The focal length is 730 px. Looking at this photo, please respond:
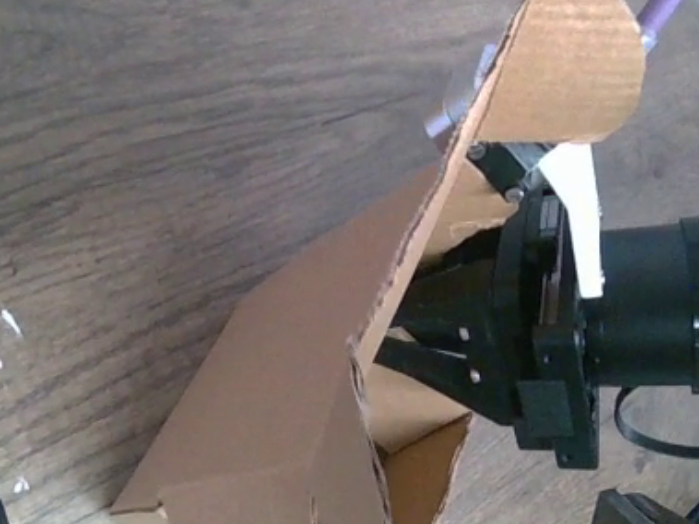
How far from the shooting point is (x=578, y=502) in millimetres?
410

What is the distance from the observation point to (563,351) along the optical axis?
0.740 feet

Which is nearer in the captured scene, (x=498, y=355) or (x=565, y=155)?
(x=565, y=155)

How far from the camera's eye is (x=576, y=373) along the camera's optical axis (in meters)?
0.23

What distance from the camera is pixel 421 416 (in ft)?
1.04

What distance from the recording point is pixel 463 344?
10.84 inches

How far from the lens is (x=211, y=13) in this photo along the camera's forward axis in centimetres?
37.0

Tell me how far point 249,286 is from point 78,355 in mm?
86

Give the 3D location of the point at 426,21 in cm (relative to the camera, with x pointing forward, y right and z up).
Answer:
(45.3, 4.7, 14.8)

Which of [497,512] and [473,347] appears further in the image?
[497,512]

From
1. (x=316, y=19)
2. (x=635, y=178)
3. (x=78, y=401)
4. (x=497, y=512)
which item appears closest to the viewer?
(x=78, y=401)

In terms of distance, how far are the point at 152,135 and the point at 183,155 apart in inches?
0.68

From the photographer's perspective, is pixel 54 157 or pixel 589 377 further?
pixel 54 157

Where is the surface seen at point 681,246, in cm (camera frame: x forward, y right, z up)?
(24.4, 10.8, 0.5)

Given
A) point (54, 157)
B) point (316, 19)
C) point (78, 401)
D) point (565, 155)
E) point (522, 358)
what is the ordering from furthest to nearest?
point (316, 19) > point (54, 157) > point (78, 401) > point (522, 358) > point (565, 155)

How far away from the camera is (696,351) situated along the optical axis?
9.33 inches

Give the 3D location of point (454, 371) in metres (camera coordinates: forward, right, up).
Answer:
(0.279, 0.040, -0.042)

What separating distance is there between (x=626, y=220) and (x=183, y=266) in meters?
0.32

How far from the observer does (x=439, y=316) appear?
0.26m

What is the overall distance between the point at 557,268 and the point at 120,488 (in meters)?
0.19

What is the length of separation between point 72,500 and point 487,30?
0.38 meters

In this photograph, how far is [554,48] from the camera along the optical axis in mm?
177

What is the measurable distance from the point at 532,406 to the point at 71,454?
17.5cm
